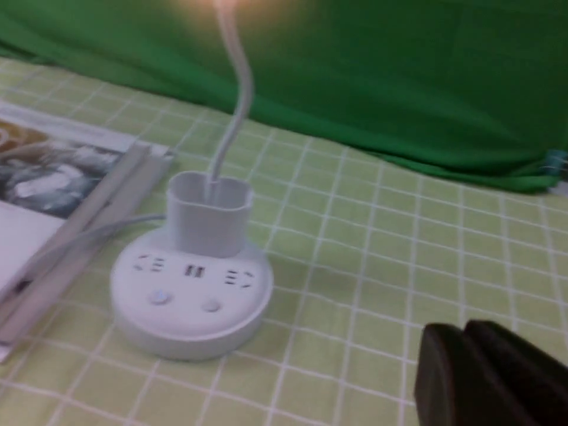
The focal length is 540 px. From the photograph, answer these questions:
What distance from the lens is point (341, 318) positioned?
47.8 cm

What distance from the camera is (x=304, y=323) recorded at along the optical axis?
1.532 ft

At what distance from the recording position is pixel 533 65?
0.60 meters

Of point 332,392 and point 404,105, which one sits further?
point 404,105

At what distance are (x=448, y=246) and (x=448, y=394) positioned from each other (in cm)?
51.2

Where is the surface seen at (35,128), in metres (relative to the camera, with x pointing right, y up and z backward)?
(-0.258, 0.088, -0.553)

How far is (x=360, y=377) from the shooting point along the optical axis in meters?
0.43

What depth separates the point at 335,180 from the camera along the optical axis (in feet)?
2.08

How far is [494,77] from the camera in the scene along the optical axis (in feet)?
2.01

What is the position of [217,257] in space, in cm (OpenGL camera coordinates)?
(-5.8, -3.8, -46.4)

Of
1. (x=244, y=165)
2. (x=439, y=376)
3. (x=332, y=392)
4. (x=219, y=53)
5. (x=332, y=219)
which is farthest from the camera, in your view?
(x=219, y=53)

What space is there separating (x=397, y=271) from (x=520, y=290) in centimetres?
12.4

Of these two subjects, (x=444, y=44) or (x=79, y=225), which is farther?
(x=444, y=44)

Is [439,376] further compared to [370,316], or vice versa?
[370,316]

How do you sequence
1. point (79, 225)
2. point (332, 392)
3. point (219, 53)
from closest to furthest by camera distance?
point (332, 392), point (79, 225), point (219, 53)

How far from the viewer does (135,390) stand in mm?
394

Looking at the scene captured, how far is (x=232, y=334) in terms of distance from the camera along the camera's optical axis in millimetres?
417

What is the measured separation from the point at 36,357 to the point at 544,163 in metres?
0.59

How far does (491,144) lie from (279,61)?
275 millimetres

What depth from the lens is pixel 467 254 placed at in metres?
0.57

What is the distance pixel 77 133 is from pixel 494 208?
18.78 inches

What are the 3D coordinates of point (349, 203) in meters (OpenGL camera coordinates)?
(0.074, 0.010, -0.604)

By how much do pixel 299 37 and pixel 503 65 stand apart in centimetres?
22.9
